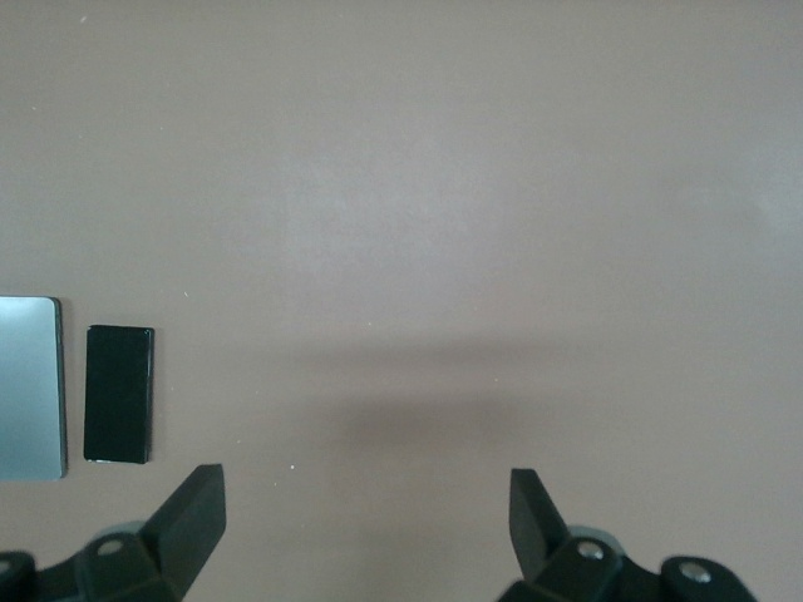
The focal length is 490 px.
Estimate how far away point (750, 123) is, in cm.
54.6
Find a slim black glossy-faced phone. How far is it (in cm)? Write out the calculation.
Position in the image: (118, 350)
Edge pixels: (116, 461), (120, 327)
Size in the image = √((120 − 116)² + (461 − 327)²) = 134 px
Actual size ≈ 15.6 cm
Distance = focal length × actual size / size in the image = 490 × 15.6 / 134 = 57.0 cm
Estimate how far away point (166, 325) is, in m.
0.55
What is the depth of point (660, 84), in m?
0.54
